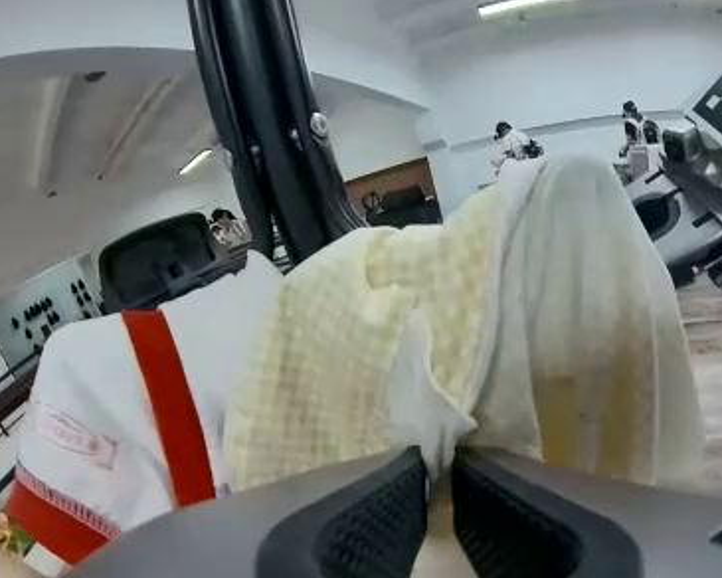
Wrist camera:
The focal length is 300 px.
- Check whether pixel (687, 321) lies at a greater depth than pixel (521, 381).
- Yes.
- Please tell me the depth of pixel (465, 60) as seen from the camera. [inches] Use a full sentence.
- The depth of pixel (465, 60) is 147.2 inches.
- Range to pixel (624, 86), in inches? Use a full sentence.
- The estimated depth of pixel (624, 86) from the camera is 106.8 inches.
